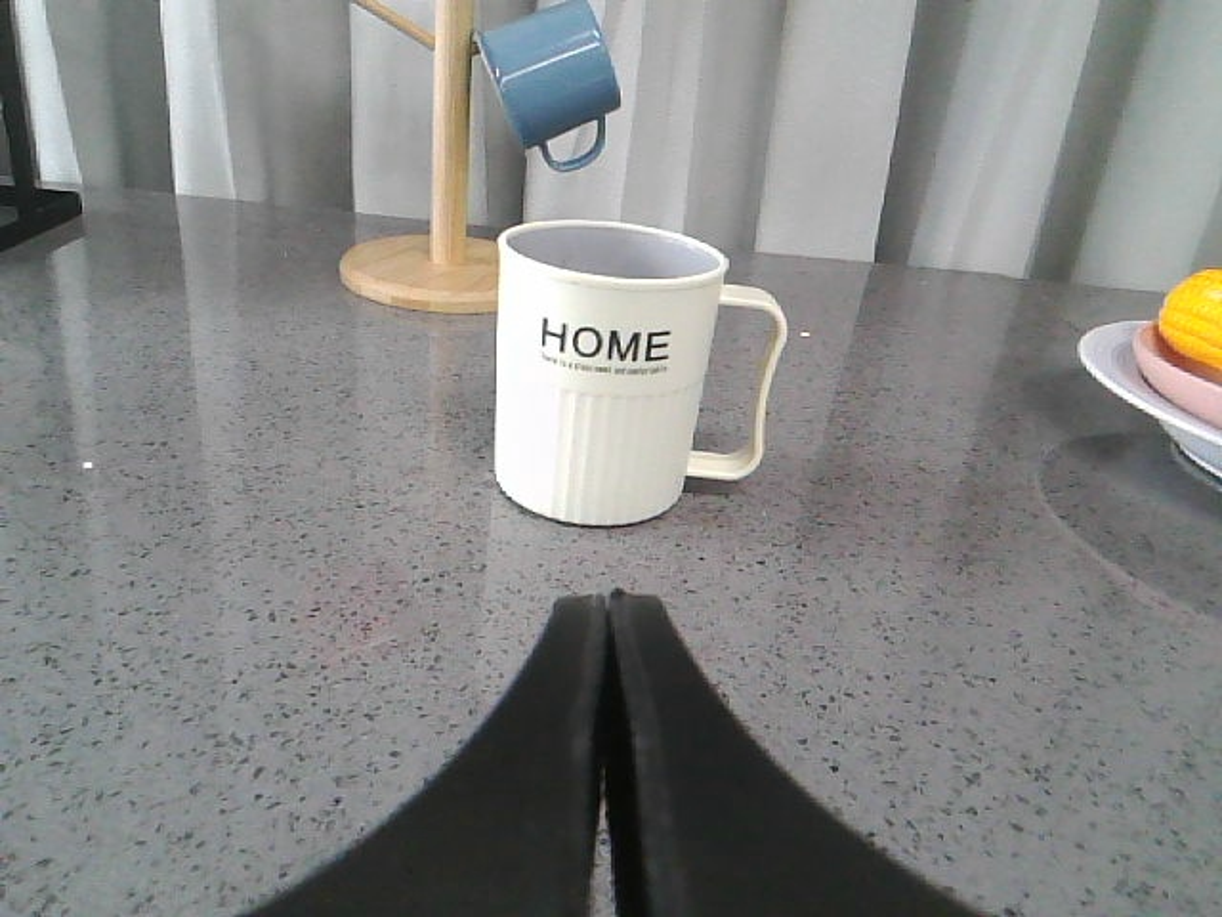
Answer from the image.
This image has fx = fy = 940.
[request] need width of the cup @ (x=608, y=373)
(1) 0.150 m (2) 0.071 m (3) 0.217 m (4) 0.103 m
[reply] 4
[request] What's the distance from my viewpoint to the plate @ (x=1150, y=392)?
(1) 0.443 m (2) 0.089 m (3) 0.259 m (4) 0.152 m
[reply] 1
[request] I'd like the distance from the camera to the cup @ (x=608, y=373).
(1) 0.484 m (2) 0.320 m
[reply] 2
[request] how far away is the plate @ (x=1150, y=392) from the cup @ (x=608, y=373)
(1) 0.043 m (2) 0.080 m (3) 0.150 m (4) 0.282 m
[reply] 4
